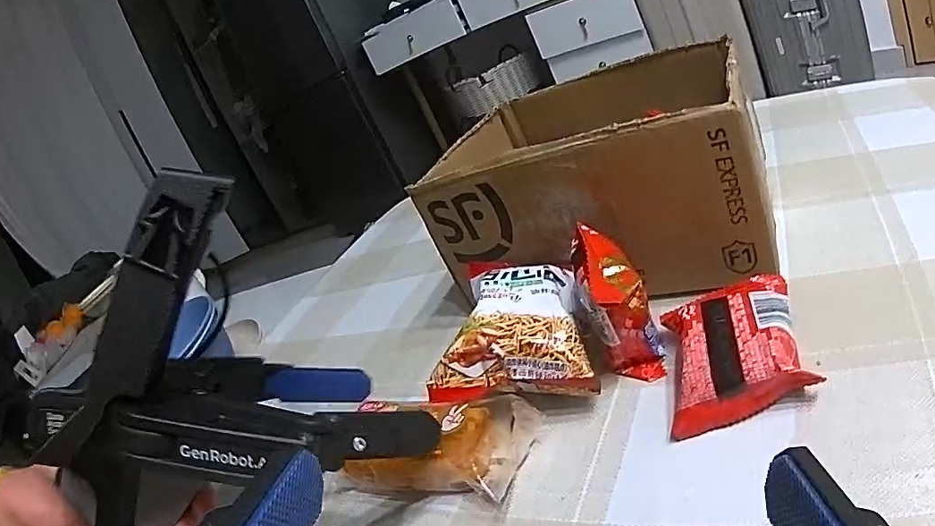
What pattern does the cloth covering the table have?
checked (plaid)
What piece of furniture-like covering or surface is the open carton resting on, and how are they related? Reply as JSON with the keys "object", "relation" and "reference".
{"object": "open carton", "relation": "on", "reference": "tablecloth"}
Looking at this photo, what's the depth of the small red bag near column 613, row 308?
23.5 cm
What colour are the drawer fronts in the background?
white
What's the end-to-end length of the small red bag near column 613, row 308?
7.2 cm
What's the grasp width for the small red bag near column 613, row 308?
2.9 cm
